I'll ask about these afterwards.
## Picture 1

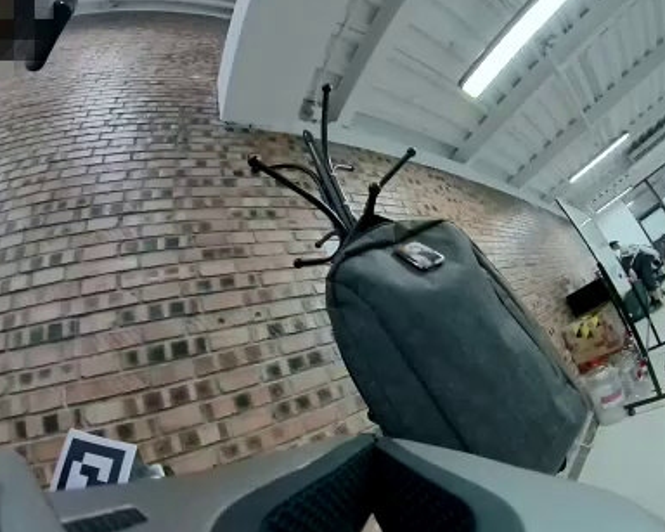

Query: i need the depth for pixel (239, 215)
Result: Approximately 100.3 centimetres.
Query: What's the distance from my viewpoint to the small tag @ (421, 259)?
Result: Approximately 33.6 centimetres.
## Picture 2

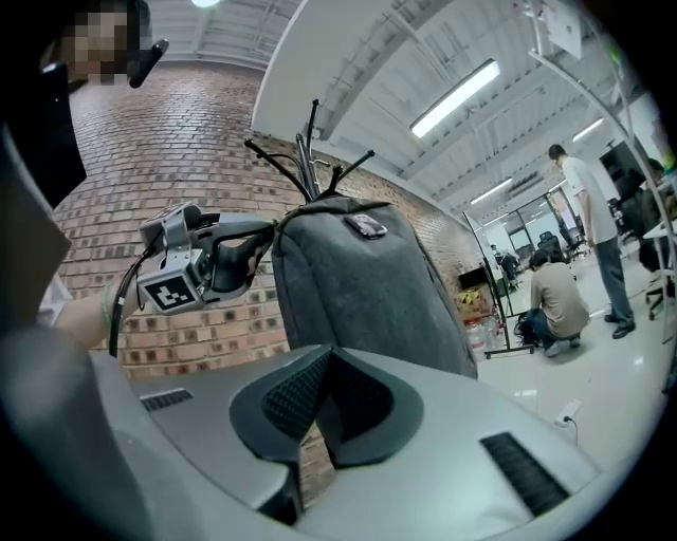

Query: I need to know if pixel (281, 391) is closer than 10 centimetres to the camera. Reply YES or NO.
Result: YES.
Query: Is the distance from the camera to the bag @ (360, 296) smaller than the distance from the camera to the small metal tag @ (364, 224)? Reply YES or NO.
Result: YES.
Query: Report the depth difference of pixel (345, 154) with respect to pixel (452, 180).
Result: Approximately -97.4 centimetres.
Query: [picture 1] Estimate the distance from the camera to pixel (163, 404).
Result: Approximately 57.9 centimetres.
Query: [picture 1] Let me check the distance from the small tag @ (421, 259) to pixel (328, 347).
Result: Approximately 57.0 centimetres.
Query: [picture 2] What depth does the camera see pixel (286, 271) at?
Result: Approximately 18.3 centimetres.
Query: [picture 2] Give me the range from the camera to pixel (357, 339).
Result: Approximately 14.7 centimetres.
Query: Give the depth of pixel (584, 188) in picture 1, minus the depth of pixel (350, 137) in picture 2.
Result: 137.5 centimetres.
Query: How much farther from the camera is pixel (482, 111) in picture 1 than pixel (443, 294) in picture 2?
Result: 179.5 centimetres.
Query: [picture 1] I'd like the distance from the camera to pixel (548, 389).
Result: Approximately 22.8 centimetres.
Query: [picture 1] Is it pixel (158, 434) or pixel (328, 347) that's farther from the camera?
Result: Pixel (328, 347).
